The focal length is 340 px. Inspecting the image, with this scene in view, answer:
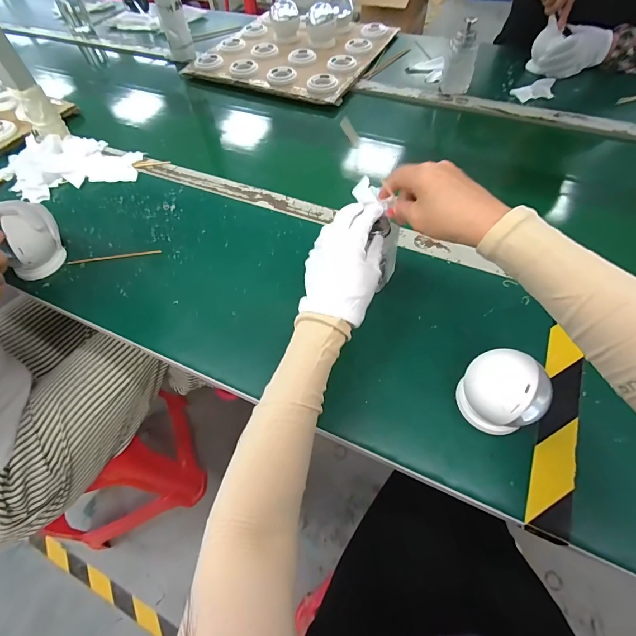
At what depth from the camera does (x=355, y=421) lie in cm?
39.2

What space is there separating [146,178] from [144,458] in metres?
0.626

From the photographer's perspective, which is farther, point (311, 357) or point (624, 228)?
point (624, 228)

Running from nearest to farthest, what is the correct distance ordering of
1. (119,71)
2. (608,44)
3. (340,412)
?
(340,412) → (608,44) → (119,71)

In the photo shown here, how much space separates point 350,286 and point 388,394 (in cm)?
14.9

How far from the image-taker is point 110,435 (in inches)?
24.71

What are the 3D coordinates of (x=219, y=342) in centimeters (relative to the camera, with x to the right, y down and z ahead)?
(-13.2, 3.3, 46.1)

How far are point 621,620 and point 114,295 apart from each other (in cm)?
138.5

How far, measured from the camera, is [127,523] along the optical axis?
1034 millimetres

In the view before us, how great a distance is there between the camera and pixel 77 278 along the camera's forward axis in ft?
1.754

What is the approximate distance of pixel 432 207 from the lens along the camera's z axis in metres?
0.302

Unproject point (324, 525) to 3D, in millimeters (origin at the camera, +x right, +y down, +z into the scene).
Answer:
(19, 609, 1008)

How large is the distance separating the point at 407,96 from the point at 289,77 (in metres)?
0.294

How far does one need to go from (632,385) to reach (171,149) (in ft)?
4.988

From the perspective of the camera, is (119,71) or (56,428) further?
(119,71)

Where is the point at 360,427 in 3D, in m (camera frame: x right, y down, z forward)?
(0.049, 0.125, 0.389)

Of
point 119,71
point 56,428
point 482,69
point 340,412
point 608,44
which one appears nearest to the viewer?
point 340,412

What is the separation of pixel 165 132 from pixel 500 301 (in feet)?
4.540

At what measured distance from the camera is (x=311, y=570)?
94.7 centimetres

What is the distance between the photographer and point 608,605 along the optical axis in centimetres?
89.5

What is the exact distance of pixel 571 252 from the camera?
25.6cm

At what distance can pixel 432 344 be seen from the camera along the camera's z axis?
0.437m

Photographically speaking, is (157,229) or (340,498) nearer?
(157,229)
